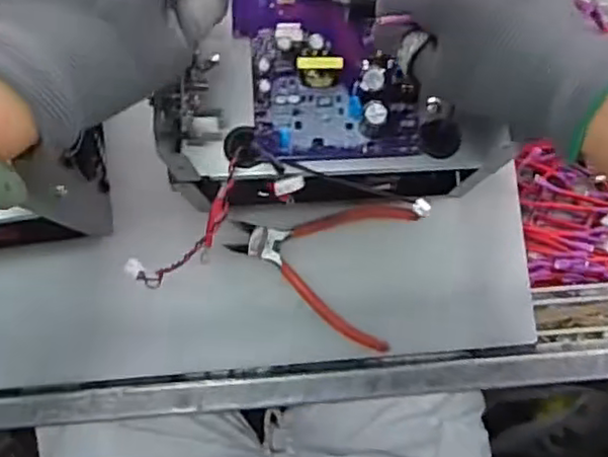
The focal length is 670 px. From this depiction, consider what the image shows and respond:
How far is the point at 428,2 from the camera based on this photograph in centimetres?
31.9

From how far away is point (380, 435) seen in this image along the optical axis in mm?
604

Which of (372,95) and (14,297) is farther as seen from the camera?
(14,297)

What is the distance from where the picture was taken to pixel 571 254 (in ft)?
1.87

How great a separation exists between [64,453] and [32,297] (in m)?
0.18

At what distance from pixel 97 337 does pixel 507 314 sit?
329mm

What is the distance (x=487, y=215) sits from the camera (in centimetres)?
52.8

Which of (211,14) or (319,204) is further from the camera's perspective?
(319,204)

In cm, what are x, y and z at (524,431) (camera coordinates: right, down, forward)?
(32.8, 30.0, 98.3)

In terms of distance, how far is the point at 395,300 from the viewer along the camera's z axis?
1.782 feet

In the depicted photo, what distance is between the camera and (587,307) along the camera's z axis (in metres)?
0.57

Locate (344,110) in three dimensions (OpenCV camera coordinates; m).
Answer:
(0.025, -0.071, 0.398)

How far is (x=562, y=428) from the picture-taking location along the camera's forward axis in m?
0.93

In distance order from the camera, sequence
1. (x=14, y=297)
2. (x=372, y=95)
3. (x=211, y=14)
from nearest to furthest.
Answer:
(x=211, y=14), (x=372, y=95), (x=14, y=297)

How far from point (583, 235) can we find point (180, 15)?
0.42m

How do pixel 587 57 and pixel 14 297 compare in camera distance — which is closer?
pixel 587 57

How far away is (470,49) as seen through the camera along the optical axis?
307mm

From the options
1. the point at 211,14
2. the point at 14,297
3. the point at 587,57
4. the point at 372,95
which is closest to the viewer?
the point at 587,57

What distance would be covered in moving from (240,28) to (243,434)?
0.40 m

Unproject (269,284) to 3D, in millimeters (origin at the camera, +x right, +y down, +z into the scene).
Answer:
(-26, 43, 523)

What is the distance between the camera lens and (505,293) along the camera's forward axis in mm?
529

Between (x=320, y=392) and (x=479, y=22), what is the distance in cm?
30.8
